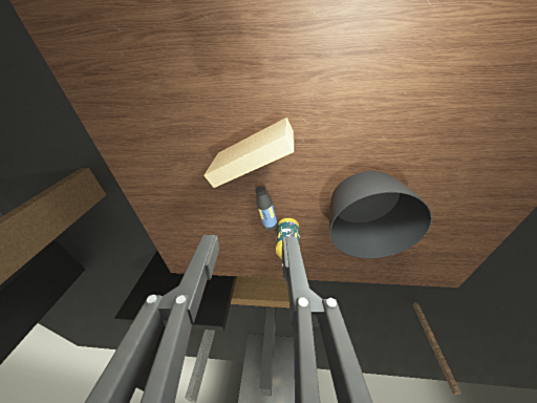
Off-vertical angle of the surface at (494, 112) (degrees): 90 deg
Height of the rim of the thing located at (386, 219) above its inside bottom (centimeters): 11.8 cm
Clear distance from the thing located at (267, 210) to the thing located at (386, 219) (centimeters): 15.7 cm
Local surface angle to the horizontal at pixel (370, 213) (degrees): 0 deg
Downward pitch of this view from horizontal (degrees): 51 deg
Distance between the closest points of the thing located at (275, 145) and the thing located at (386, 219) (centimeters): 17.3 cm
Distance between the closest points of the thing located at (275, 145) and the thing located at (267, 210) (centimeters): 9.4 cm
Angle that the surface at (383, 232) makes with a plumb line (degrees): 10 deg
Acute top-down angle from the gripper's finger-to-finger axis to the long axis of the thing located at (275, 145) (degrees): 31 deg
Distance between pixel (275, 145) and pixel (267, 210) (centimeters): 23.8 cm
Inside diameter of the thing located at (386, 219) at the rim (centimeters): 21.9 cm
